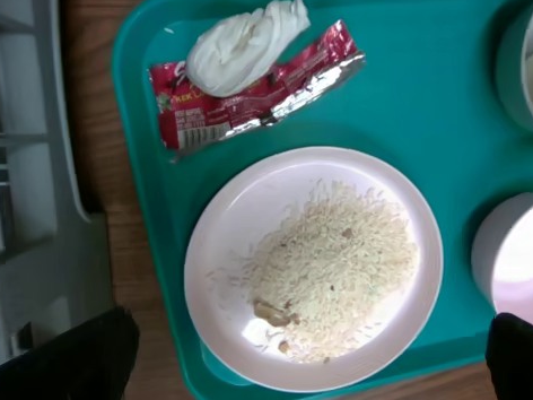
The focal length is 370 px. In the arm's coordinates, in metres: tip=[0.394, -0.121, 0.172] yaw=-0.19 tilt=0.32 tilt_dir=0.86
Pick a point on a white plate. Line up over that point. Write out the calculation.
White plate: at (235, 220)
Where the gripper would land: (273, 205)
Error right in the image ~ -0.026 m
Error up in the image ~ -0.010 m
Image right, in the arm's axes = (cos(yaw), sin(yaw)) = (cos(-0.19), sin(-0.19)) = (0.982, -0.189)
Image up, in the arm's axes = (-sin(yaw), cos(yaw)) = (0.189, 0.982)
Move = error right * image right + error up * image up = -0.026 * (0.982, -0.189) + (-0.010) * (0.189, 0.982) = (-0.027, -0.005) m
Goal = tip + move = (0.394, -0.121) + (-0.027, -0.005) = (0.367, -0.126) m
Length of the move = sqrt((-0.027)**2 + (-0.005)**2) = 0.027 m
Lined up before the move (within 0.02 m)? 0.027 >= 0.02, so no
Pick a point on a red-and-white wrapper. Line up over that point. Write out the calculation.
Red-and-white wrapper: at (280, 96)
Where the gripper would land: (273, 205)
Error right in the image ~ 0.004 m
Error up in the image ~ 0.072 m
Image right, in the arm's axes = (cos(yaw), sin(yaw)) = (cos(-0.19), sin(-0.19)) = (0.982, -0.189)
Image up, in the arm's axes = (-sin(yaw), cos(yaw)) = (0.189, 0.982)
Move = error right * image right + error up * image up = 0.004 * (0.982, -0.189) + 0.072 * (0.189, 0.982) = (0.018, 0.070) m
Goal = tip + move = (0.394, -0.121) + (0.018, 0.070) = (0.412, -0.051) m
Length of the move = sqrt(0.018**2 + 0.070**2) = 0.072 m
Lined up before the move (within 0.02 m)? 0.072 >= 0.02, so no
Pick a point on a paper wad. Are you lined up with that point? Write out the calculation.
Paper wad: at (247, 45)
Where the gripper would land: (273, 205)
Error right in the image ~ -0.015 m
Error up in the image ~ 0.101 m
Image right, in the arm's axes = (cos(yaw), sin(yaw)) = (cos(-0.19), sin(-0.19)) = (0.982, -0.189)
Image up, in the arm's axes = (-sin(yaw), cos(yaw)) = (0.189, 0.982)
Move = error right * image right + error up * image up = -0.015 * (0.982, -0.189) + 0.101 * (0.189, 0.982) = (0.004, 0.102) m
Goal = tip + move = (0.394, -0.121) + (0.004, 0.102) = (0.398, -0.019) m
Length of the move = sqrt(0.004**2 + 0.102**2) = 0.102 m
Lined up (within 0.02 m)? 0.102 >= 0.02, so no
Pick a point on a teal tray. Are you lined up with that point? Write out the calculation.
Teal tray: at (437, 141)
Where the gripper would land: (273, 205)
Error right in the image ~ 0.126 m
Error up in the image ~ 0.045 m
Image right, in the arm's axes = (cos(yaw), sin(yaw)) = (cos(-0.19), sin(-0.19)) = (0.982, -0.189)
Image up, in the arm's axes = (-sin(yaw), cos(yaw)) = (0.189, 0.982)
Move = error right * image right + error up * image up = 0.126 * (0.982, -0.189) + 0.045 * (0.189, 0.982) = (0.132, 0.020) m
Goal = tip + move = (0.394, -0.121) + (0.132, 0.020) = (0.526, -0.101) m
Length of the move = sqrt(0.132**2 + 0.020**2) = 0.134 m
Lined up (within 0.02 m)? 0.134 >= 0.02, so no
